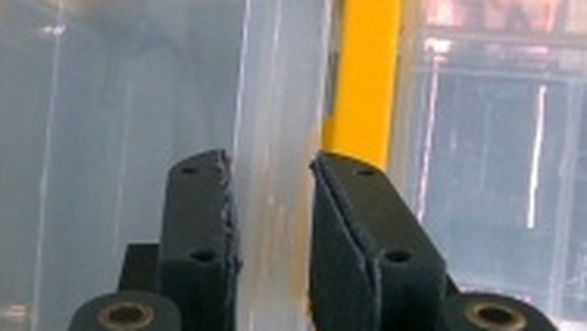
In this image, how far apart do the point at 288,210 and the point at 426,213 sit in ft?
0.193

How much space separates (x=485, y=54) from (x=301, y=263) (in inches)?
2.91

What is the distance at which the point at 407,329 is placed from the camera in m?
0.077

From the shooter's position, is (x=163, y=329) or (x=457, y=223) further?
(x=457, y=223)

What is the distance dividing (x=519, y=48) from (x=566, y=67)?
10 mm

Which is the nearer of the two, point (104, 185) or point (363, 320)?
point (363, 320)

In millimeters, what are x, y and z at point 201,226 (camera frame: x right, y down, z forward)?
(-11, 7, 80)

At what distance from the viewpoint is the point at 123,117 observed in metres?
0.158

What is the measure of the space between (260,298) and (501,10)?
0.088 m

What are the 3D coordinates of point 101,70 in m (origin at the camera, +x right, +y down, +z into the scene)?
(-0.046, -0.023, 0.157)

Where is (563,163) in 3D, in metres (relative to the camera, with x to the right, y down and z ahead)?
(0.055, 0.000, 0.148)

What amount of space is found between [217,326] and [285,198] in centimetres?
2.8

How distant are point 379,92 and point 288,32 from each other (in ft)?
0.160

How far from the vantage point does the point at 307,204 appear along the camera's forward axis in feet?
0.327

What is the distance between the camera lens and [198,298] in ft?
0.243

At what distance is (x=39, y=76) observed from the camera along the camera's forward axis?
0.512 feet

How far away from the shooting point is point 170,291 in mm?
74

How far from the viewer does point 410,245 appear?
0.079 meters

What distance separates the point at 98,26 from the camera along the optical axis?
156 mm

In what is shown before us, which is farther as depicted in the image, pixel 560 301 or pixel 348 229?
pixel 560 301

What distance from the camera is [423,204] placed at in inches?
5.90
